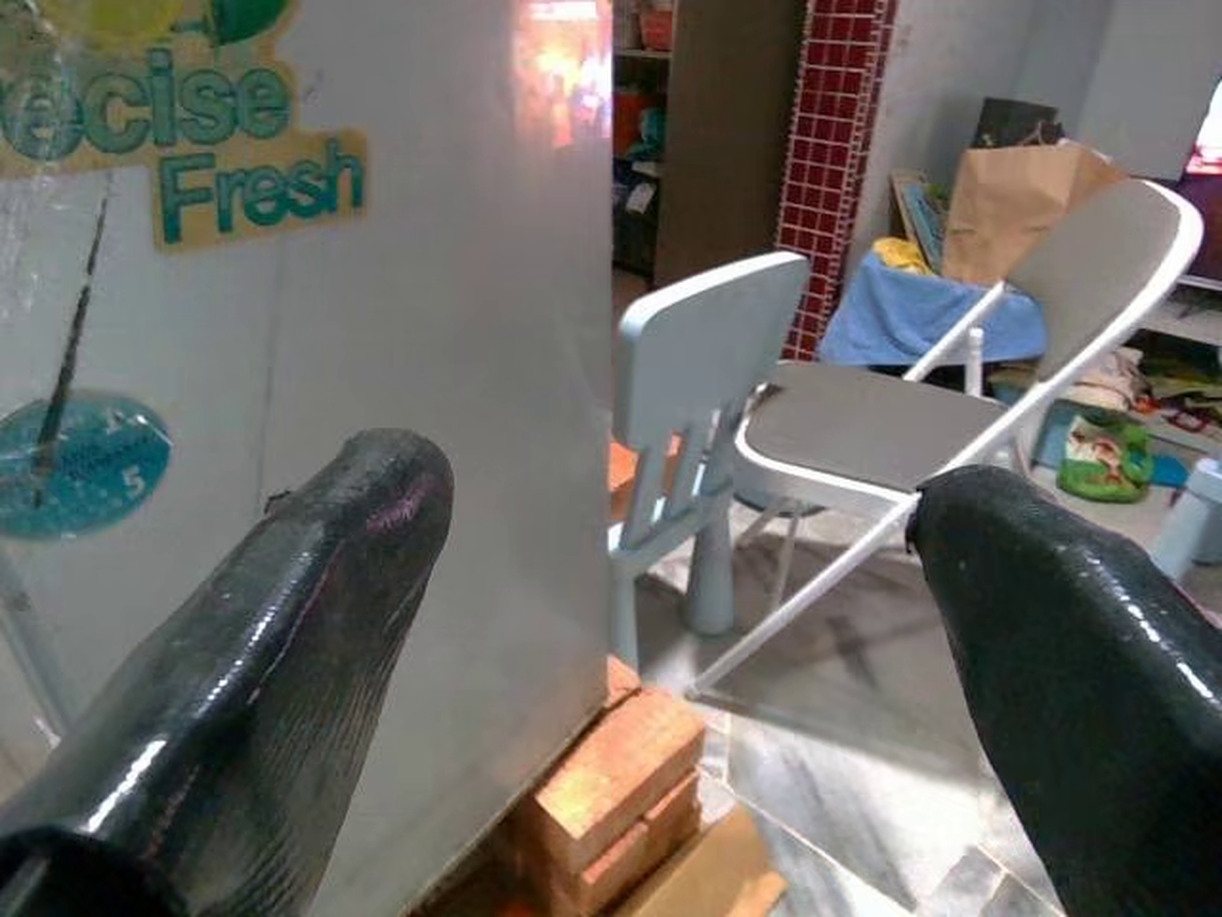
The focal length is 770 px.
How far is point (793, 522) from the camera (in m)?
1.150
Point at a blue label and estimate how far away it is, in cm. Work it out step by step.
Pixel: (107, 467)
Opposite edges: (85, 394), (85, 532)
Span in pixels = 532 − 394 = 138 px
Physical span ≈ 6.1 cm
Distance from the camera = focal length × physical span / span in pixels = 770 × 6.1 / 138 = 34.0 cm
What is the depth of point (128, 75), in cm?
29.2
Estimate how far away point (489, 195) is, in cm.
46.4
